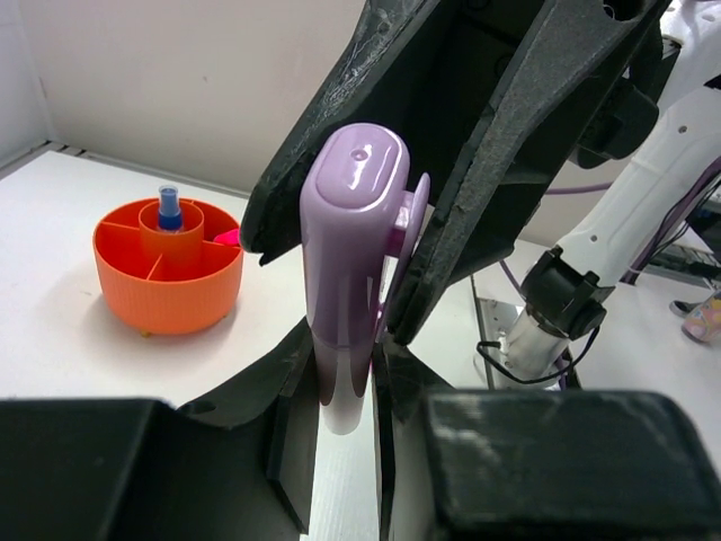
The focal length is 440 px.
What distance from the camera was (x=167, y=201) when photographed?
41.3cm

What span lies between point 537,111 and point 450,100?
0.148 feet

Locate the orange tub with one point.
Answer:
[170, 283]

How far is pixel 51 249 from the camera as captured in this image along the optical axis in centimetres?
53.0

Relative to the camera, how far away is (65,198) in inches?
23.97

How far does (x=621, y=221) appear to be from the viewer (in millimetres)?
423

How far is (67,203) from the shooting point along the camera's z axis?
60.1 centimetres

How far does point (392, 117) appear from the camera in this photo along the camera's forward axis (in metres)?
0.111

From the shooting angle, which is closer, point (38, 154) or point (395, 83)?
point (395, 83)

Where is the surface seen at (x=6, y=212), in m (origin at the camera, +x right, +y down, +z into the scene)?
(-0.460, -0.081, 0.559)

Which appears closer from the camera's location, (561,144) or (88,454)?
(88,454)

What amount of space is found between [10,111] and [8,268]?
0.341 m

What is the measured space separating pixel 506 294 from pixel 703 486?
0.676 metres

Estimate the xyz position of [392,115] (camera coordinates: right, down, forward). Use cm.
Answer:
(0.7, -4.0, 11.0)

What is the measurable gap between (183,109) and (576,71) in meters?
0.763

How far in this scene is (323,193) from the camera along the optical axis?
69mm

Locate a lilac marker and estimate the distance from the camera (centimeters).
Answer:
(355,225), 6.9 centimeters

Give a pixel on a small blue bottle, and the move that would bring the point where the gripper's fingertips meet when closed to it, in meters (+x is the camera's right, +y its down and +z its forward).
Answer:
(170,207), offset (-0.178, -0.081, 0.268)

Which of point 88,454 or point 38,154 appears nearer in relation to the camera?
point 88,454

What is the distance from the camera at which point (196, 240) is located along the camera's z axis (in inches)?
17.63
